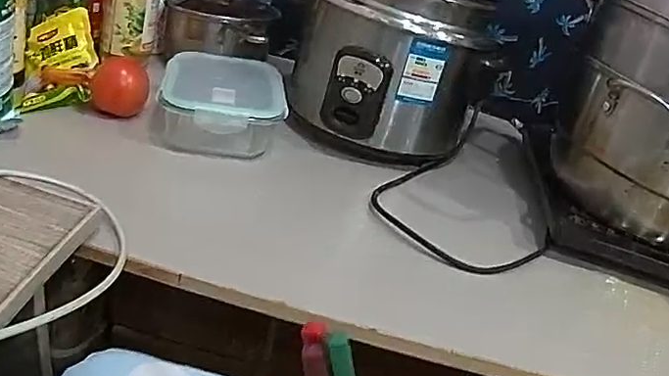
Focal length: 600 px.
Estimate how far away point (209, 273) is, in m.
0.497
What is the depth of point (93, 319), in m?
0.647
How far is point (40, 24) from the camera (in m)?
0.694
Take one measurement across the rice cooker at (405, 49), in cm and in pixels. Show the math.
True size ≈ 24.8 cm
Edge pixels: (305, 27), (497, 71)
Size in pixels = sqrt((497 - 305)^2 + (71 - 27)^2) = 197 px
